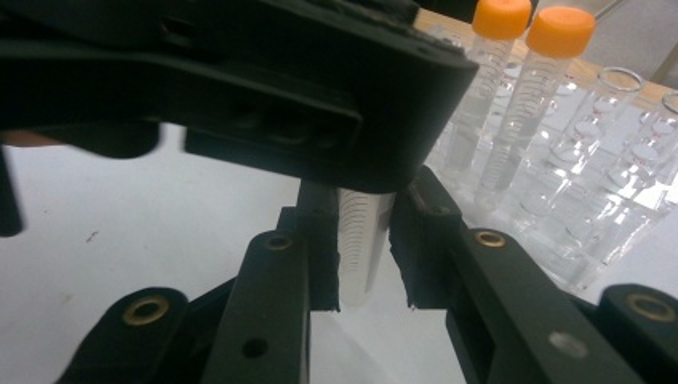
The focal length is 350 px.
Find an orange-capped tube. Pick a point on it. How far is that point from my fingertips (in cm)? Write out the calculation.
Where the fingertips would meet: pixel (366, 212), depth ≈ 11.2 cm
Orange-capped tube: pixel (498, 26), depth ≈ 13.9 cm
Ahead = object depth − fingertip depth = 13.9 − 11.2 = 2.7 cm
Right of the fingertips ≈ 5.5 cm
Down from the fingertips ≈ -7.3 cm
Total distance = √(ahead² + right² + down²) = √(2.7² + 5.5² + (-7.3)²) = 9.5 cm
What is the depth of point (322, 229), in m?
0.08
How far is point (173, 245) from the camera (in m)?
0.21
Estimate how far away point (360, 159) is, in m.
0.06
